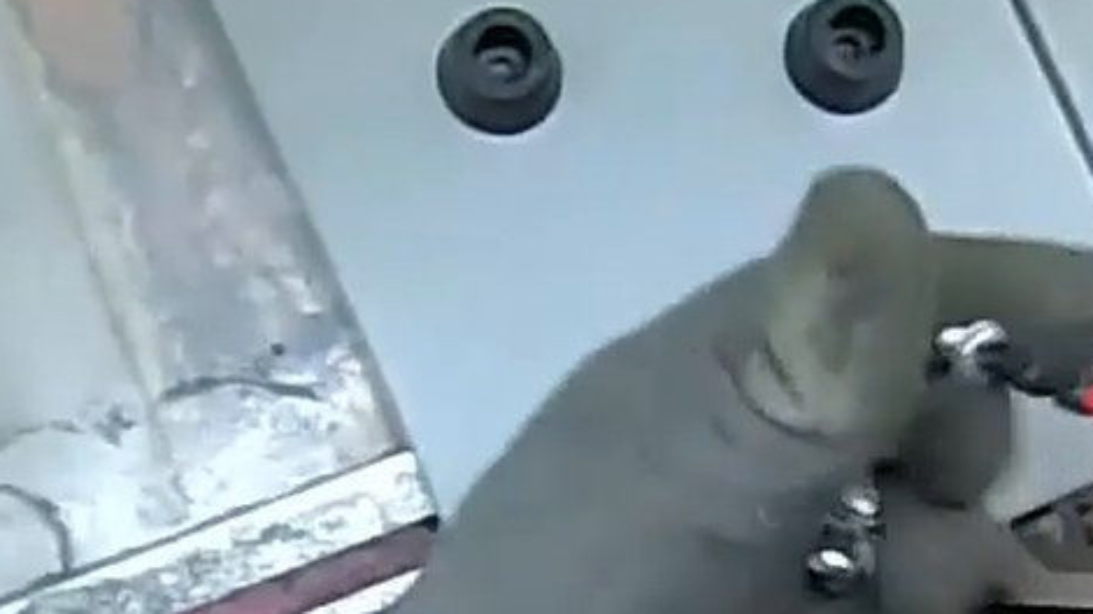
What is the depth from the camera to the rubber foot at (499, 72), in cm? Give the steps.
Edges: (498, 6), (498, 138)
Actual size across the line of sight ≈ 2.6 cm
Size in the image = 138 − 6 = 132 px
Focal length ≈ 1690 px
Depth = focal length × actual size ÷ size in the image = 1690 × 2.6 ÷ 132 = 33.3 cm
